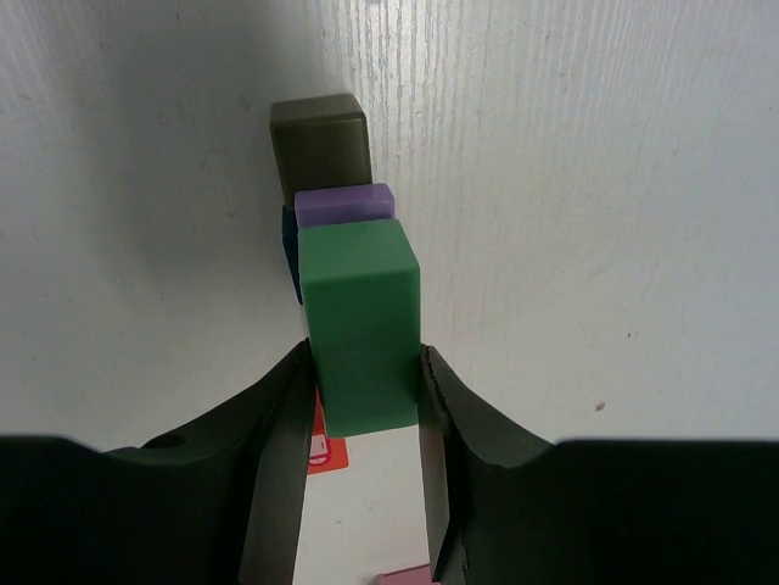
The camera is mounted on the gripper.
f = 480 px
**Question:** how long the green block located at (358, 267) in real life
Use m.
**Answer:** 0.064 m

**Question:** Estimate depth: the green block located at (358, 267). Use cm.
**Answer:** 12.2 cm

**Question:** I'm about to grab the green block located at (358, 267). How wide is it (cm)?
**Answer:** 3.0 cm

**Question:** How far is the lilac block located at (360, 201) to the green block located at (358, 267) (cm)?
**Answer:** 3.1 cm

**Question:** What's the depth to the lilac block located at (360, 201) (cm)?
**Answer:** 14.4 cm

